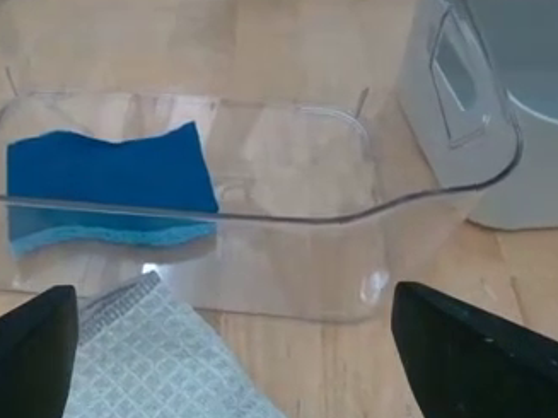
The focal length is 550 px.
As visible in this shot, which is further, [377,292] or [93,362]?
[377,292]

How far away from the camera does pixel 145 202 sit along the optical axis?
0.269 metres

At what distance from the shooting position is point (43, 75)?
13.59 inches

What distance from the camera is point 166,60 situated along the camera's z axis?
37.0 centimetres

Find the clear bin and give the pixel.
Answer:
(449, 82)

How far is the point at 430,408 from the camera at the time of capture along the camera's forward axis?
0.099m

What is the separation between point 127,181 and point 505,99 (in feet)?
0.558

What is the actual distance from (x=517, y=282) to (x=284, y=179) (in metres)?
0.126

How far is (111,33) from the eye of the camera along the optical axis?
0.378 metres

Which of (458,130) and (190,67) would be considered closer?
(458,130)

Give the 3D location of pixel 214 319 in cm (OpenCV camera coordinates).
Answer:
(-3.1, 5.2, 25.8)

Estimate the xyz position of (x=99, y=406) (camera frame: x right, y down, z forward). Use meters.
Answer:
(-0.069, 0.076, 0.204)

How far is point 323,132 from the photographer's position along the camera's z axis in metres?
0.344

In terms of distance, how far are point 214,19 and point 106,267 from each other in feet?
0.720

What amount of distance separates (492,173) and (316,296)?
8.8 cm

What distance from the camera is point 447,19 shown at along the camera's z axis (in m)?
0.279

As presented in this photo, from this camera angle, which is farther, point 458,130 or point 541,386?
point 458,130

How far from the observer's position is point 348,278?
0.242 metres

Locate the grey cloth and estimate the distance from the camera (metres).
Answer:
(176, 412), 0.208 metres
